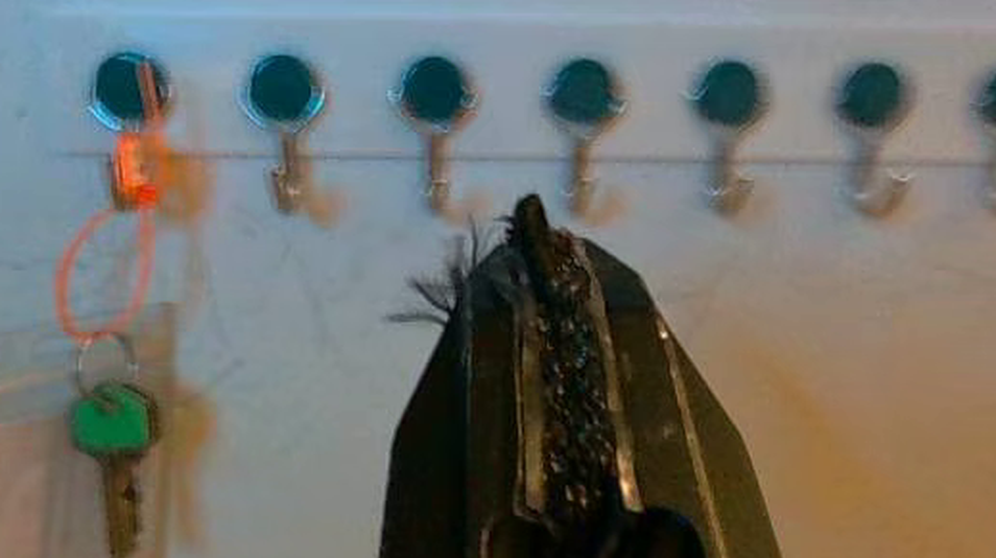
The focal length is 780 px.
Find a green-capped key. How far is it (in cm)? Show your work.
Pixel: (114, 422)
Opposite edges: (115, 382), (115, 557)
Apparent size = 557 - 382 = 175 px
Physical size ≈ 4.9 cm
Distance = focal length × physical size / apparent size = 780 × 4.9 / 175 = 21.8 cm
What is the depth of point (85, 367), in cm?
21.0
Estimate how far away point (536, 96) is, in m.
0.212
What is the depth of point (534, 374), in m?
0.078
